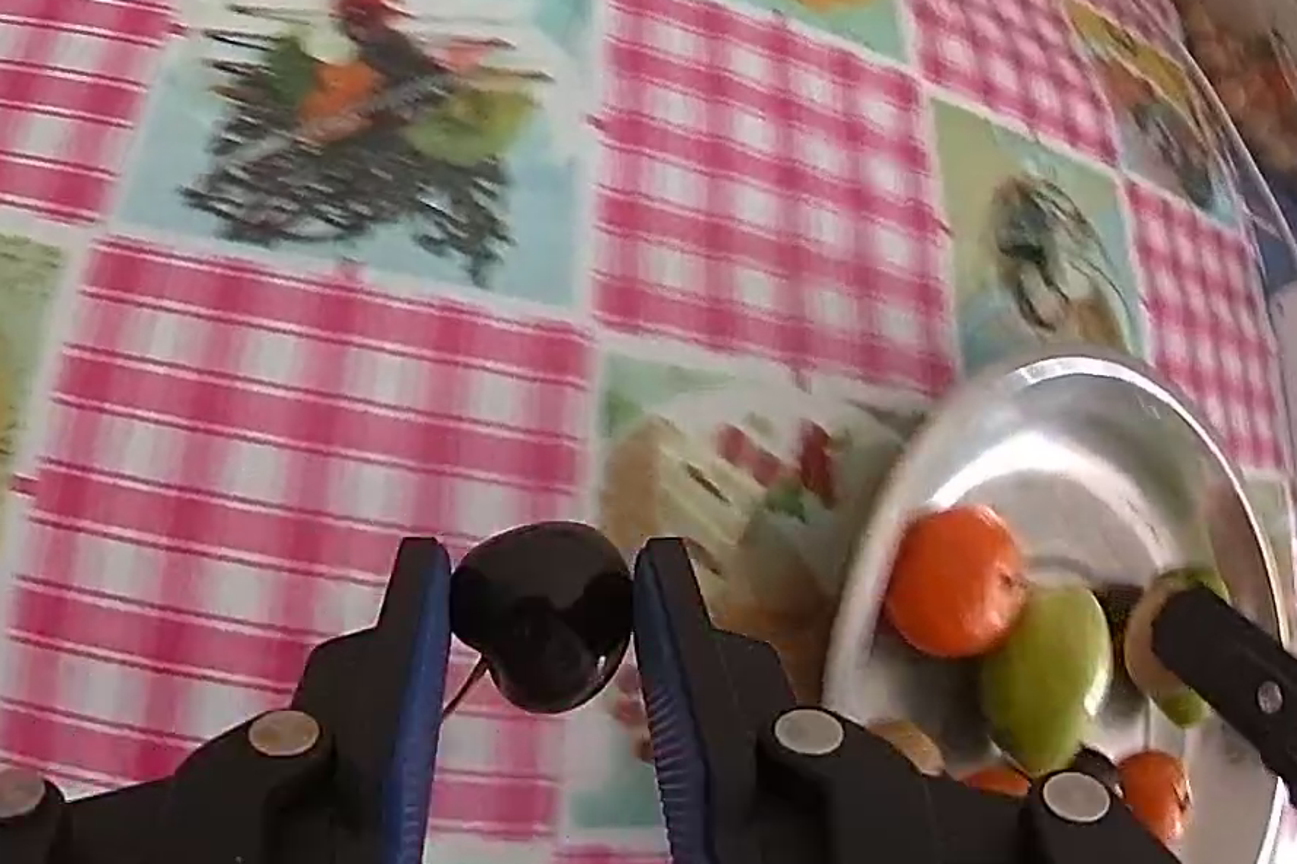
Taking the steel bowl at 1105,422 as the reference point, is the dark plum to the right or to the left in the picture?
Left.
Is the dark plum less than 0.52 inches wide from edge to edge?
No.
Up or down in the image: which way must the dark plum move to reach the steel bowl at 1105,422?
Up.
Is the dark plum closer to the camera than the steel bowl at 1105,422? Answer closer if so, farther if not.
Closer.
